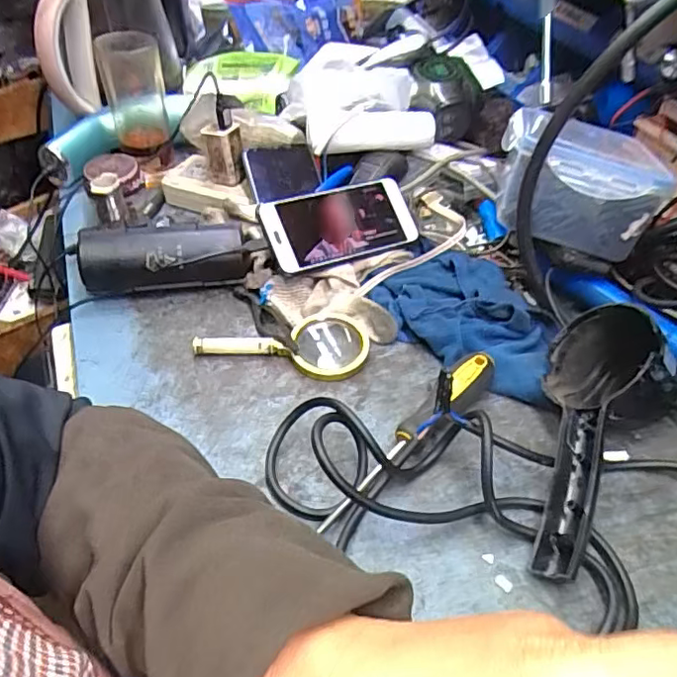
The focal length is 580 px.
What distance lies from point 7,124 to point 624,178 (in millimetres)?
1227

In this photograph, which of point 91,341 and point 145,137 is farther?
point 145,137

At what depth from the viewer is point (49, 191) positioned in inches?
35.71

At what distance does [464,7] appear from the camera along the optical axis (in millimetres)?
858

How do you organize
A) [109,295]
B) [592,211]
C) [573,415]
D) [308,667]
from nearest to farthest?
[308,667]
[573,415]
[592,211]
[109,295]

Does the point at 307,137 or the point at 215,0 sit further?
the point at 215,0

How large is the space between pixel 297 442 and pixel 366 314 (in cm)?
14.8

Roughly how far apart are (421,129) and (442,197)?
3.06 inches

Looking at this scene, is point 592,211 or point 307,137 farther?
point 307,137

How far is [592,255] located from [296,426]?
0.965ft

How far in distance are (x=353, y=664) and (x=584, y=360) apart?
1.213ft

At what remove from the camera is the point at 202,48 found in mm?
963

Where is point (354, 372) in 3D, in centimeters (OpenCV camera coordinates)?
(1.4, 3.0, 50.0)

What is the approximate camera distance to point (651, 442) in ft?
1.51

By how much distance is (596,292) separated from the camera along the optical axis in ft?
1.74

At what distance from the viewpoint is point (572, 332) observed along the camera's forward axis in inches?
18.82

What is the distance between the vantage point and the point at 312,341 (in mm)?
553

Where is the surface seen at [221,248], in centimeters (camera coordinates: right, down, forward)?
(-10.9, -8.2, 54.4)

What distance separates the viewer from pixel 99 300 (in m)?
0.55

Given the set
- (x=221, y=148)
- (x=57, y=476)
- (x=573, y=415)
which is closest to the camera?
(x=57, y=476)

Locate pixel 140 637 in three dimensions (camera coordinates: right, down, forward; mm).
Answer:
(-86, 129, 243)

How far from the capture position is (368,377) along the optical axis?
0.50m

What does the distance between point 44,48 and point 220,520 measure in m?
0.71
